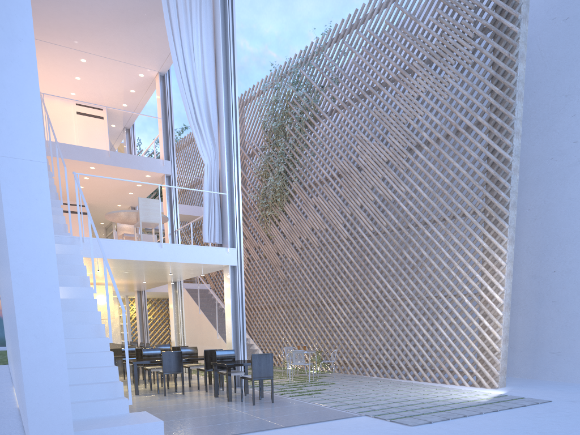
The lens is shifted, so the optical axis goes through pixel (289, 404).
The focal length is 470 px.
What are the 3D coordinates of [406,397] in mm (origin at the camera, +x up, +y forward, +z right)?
(60, 4006, 1000)

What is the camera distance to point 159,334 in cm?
1012

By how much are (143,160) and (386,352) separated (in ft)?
12.6

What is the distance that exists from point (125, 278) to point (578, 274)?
16.4ft

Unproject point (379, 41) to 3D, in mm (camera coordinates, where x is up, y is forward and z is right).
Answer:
(3929, 5033, 963)

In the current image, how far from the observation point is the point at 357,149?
545 cm

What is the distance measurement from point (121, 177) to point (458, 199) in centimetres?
430

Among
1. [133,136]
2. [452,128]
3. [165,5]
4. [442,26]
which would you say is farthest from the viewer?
[133,136]

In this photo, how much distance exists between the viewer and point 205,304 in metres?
8.05

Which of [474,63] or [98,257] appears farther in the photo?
[474,63]

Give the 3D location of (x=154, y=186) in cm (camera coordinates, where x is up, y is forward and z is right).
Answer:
(303, 647, -188)

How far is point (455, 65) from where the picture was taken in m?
5.60

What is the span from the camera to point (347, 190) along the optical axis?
5636 mm

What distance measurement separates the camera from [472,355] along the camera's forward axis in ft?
15.1

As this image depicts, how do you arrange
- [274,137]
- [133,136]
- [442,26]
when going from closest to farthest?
[442,26] < [274,137] < [133,136]

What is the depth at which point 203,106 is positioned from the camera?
14.5 feet

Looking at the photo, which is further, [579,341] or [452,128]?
[452,128]

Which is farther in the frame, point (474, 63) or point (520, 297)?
point (520, 297)

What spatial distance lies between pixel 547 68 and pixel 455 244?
6.65ft

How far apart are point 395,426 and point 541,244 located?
336cm

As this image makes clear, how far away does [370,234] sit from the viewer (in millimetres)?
5446

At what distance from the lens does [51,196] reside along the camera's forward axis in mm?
4539

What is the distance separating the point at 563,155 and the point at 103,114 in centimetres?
599
